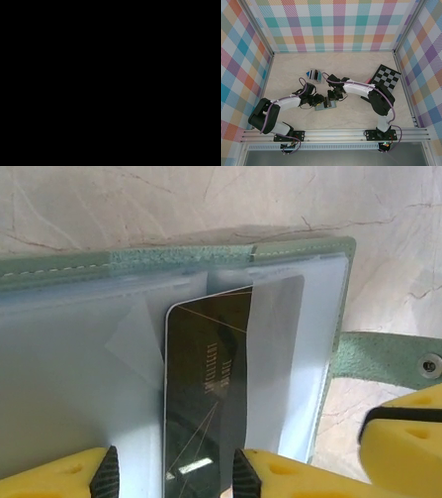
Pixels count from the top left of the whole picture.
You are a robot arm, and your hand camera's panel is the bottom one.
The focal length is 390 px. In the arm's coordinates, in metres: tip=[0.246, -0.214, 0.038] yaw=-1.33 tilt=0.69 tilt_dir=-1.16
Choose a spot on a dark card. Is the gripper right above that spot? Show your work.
Dark card: pixel (204, 381)
Going straight down, the gripper lands at: (136, 436)
Error right in the picture ≈ 0.024 m
Error up in the picture ≈ 0.009 m
Picture right, in the arm's axes = (cos(yaw), sin(yaw)) = (cos(-1.33), sin(-1.33)) = (0.238, -0.971)
Picture up, in the arm's axes = (-sin(yaw), cos(yaw)) = (0.971, 0.238)
Move = error right × picture right + error up × picture up = 0.024 × (0.238, -0.971) + 0.009 × (0.971, 0.238) = (0.014, -0.021) m
Target = tip + move = (0.246, -0.214) + (0.014, -0.021) = (0.260, -0.235) m
Length of the move = √(0.014² + (-0.021)²) = 0.025 m
Lined up (within 0.02 m)? 0.025 ≥ 0.02, so no
